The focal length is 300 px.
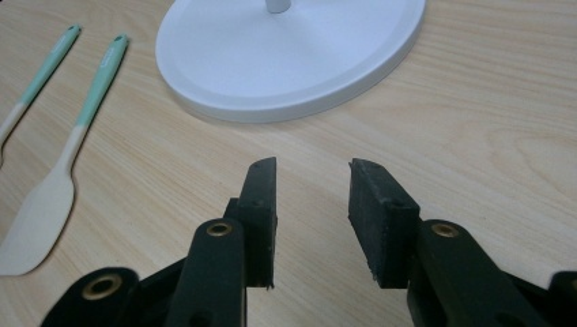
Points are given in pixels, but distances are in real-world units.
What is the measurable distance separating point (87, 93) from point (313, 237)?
0.708 feet

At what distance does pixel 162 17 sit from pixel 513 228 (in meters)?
0.315

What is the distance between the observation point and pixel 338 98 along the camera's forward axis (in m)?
0.178

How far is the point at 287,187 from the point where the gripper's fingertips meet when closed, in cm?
5.1

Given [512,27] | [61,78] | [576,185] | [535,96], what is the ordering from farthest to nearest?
[61,78]
[512,27]
[535,96]
[576,185]

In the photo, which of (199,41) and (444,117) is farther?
(199,41)

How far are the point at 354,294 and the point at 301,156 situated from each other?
0.254ft

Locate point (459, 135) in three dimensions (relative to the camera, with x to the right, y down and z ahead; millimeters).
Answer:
(90, -15, 155)

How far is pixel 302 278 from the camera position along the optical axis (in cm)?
13.8

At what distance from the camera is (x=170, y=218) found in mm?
169

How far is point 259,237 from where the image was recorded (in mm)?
71

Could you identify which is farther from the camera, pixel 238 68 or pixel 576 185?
pixel 238 68

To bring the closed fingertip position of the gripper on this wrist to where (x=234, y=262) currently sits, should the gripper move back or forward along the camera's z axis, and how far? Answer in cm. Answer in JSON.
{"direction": "back", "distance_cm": 5.5}

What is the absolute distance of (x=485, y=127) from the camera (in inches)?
6.08

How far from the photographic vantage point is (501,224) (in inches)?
5.14

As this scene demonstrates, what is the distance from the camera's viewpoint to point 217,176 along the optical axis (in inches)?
6.96

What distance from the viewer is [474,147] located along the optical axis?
0.493 feet

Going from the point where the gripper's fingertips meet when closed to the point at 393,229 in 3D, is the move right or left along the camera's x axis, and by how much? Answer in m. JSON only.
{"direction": "right", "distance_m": 0.017}

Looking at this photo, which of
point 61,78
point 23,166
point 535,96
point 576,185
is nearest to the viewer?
point 576,185

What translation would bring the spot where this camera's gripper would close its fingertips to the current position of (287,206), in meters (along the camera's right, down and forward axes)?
(-0.009, 0.016, 0.045)

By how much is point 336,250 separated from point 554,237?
91 millimetres

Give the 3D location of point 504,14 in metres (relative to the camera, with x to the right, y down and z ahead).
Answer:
(0.140, -0.096, 0.190)

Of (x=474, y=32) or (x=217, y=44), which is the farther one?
(x=217, y=44)

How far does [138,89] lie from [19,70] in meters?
0.160

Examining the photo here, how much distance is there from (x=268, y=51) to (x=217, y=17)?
6.9cm

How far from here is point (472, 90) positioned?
6.58 inches

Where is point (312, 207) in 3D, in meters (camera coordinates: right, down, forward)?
(0.013, 0.023, 0.154)
